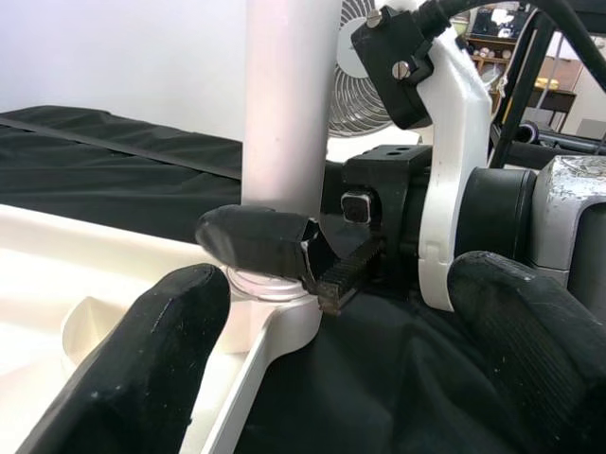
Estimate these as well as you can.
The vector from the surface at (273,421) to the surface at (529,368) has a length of 13.2 centimeters.
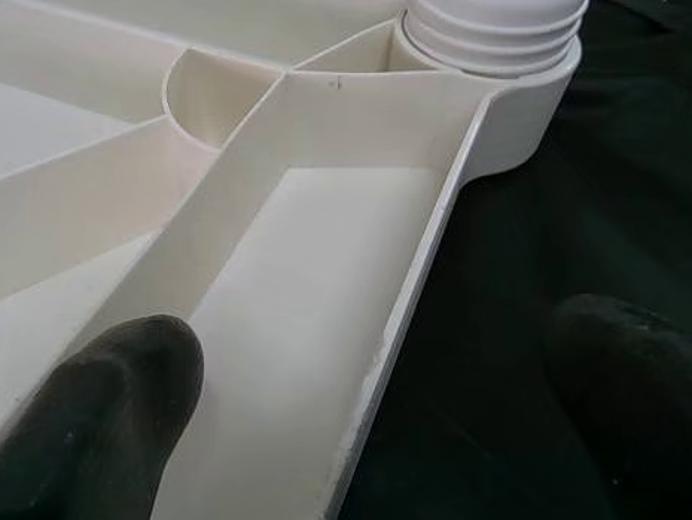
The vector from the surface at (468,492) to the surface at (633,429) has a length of 5.4 centimeters.
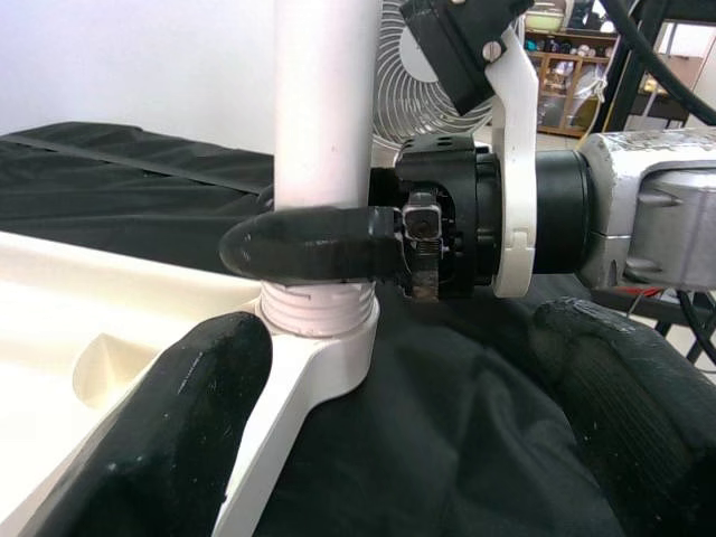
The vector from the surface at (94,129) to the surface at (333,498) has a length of 53.8 centimeters.
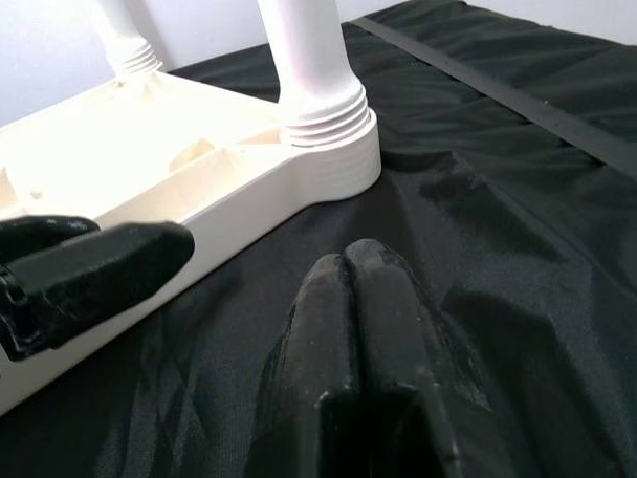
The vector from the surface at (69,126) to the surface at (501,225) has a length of 40.2 centimeters.
